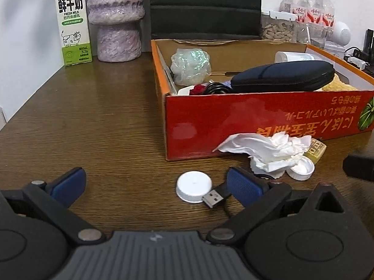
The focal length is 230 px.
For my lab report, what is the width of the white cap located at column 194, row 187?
about 2.8 cm
